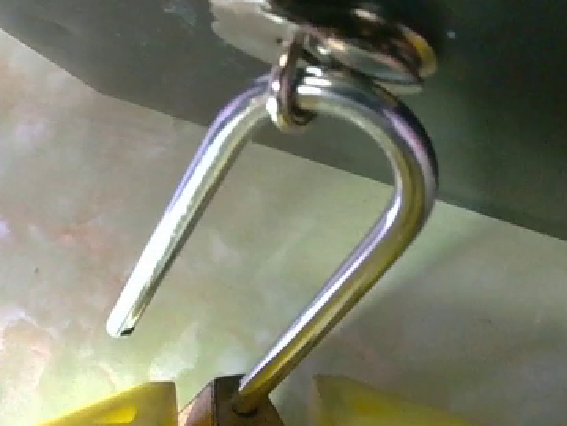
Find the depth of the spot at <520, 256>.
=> Roughly 10.0 centimetres.
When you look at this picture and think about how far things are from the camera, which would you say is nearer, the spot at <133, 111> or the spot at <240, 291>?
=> The spot at <240, 291>.
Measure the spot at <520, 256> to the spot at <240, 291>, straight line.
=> Roughly 5.3 centimetres.
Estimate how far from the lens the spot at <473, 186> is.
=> Roughly 9.1 centimetres.
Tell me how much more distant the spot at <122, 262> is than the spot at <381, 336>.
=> Roughly 3.6 centimetres.
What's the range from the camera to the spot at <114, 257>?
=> Roughly 14.5 centimetres.
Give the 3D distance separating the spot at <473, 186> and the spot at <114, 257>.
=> Roughly 8.8 centimetres.
